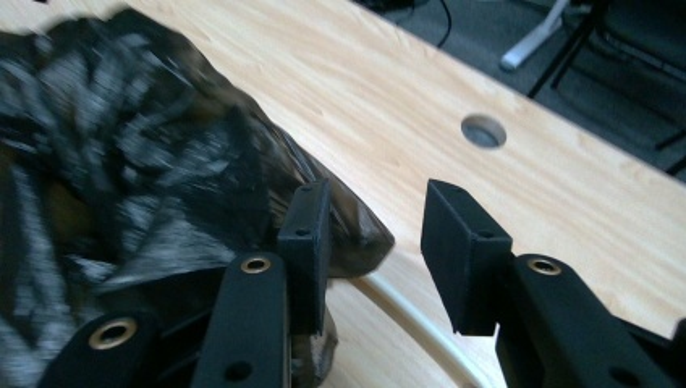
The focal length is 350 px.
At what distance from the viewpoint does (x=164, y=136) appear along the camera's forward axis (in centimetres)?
12.6

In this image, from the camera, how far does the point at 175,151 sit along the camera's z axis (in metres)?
0.12

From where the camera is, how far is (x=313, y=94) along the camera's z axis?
0.39 metres

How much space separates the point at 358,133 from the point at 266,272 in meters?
0.30

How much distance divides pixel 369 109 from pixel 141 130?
0.28m

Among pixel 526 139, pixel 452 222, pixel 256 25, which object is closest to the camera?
pixel 452 222

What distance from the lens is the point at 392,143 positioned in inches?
14.04

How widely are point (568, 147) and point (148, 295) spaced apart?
1.365 ft

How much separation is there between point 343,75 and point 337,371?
30.8cm

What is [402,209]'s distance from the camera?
1.037 ft

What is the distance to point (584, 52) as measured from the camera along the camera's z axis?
59.82 inches

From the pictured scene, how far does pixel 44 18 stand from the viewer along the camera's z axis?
41.6 cm

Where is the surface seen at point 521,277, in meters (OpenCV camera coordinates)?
(0.034, 0.016, 0.066)

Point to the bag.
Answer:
(122, 138)

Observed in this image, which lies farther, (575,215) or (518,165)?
(518,165)

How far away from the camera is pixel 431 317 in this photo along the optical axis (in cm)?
26.6

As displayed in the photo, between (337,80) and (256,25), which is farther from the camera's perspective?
(256,25)

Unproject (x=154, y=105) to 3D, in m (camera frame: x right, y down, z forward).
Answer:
(-0.069, -0.032, 0.129)
